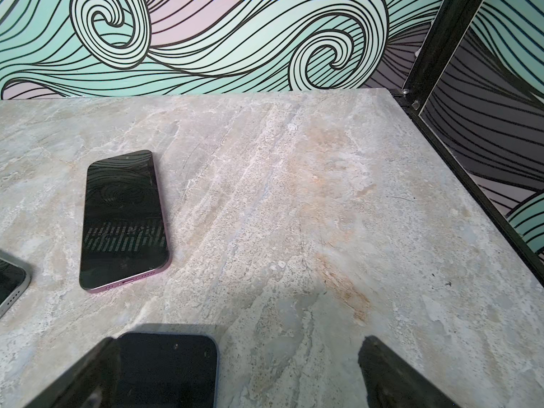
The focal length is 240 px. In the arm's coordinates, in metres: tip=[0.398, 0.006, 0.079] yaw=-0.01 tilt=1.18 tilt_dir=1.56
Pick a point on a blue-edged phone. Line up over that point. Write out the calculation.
Blue-edged phone: pixel (166, 376)
Spot straight below the gripper: (234, 383)
Error right in the picture ≈ -0.040 m
Error up in the picture ≈ 0.002 m
Picture right, in the arm's axes = (cos(yaw), sin(yaw)) = (cos(-0.01), sin(-0.01)) = (1.000, -0.010)
Picture up, in the arm's axes = (-sin(yaw), cos(yaw)) = (0.010, 1.000)
Move = error right × picture right + error up × picture up = -0.040 × (1.000, -0.010) + 0.002 × (0.010, 1.000) = (-0.040, 0.002) m
New position = tip + move = (0.398, 0.006) + (-0.040, 0.002) = (0.358, 0.008) m
Length of the move = √((-0.040)² + 0.002²) = 0.040 m
Lined up already (within 0.02 m)? 0.040 ≥ 0.02, so no
